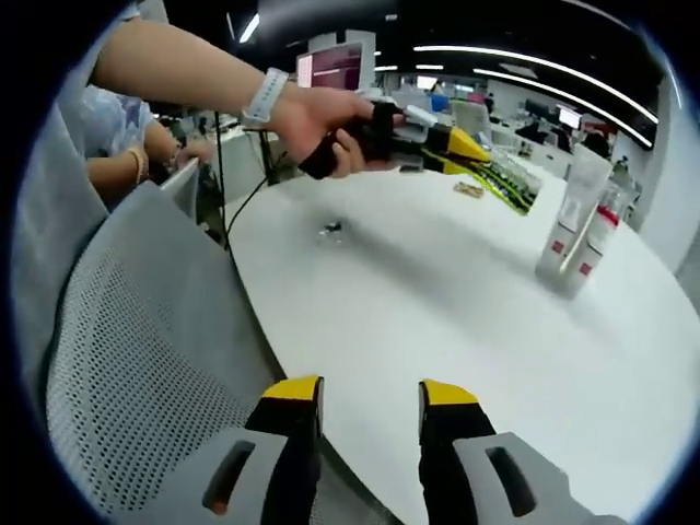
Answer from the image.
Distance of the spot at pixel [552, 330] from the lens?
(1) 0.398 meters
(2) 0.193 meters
2
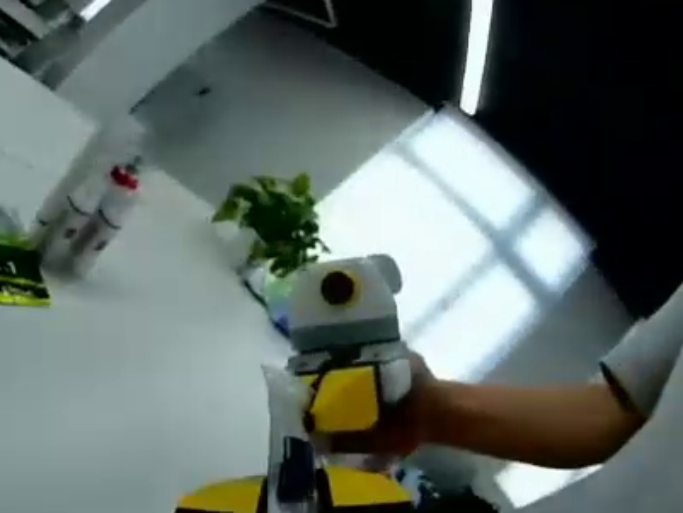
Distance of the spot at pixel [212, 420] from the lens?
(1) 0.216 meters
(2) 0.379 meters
2
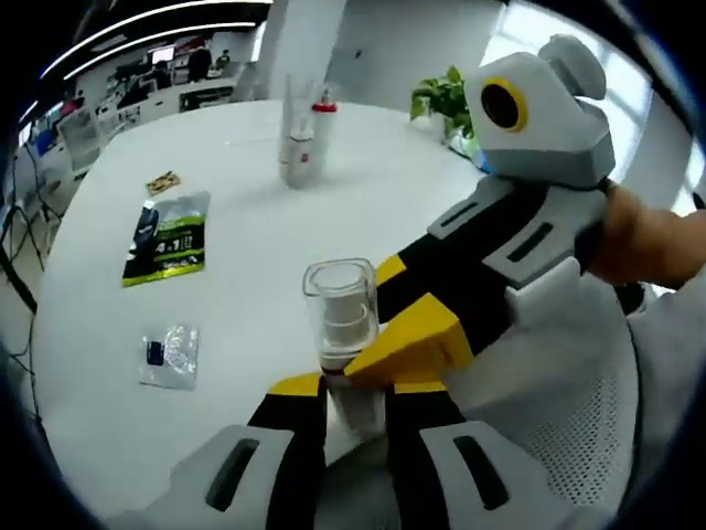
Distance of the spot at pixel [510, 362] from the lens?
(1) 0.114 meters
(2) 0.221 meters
2
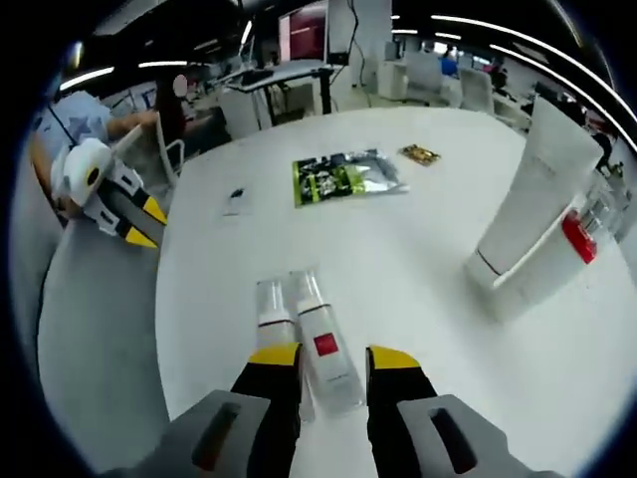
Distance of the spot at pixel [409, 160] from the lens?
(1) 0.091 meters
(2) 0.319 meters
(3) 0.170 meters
2
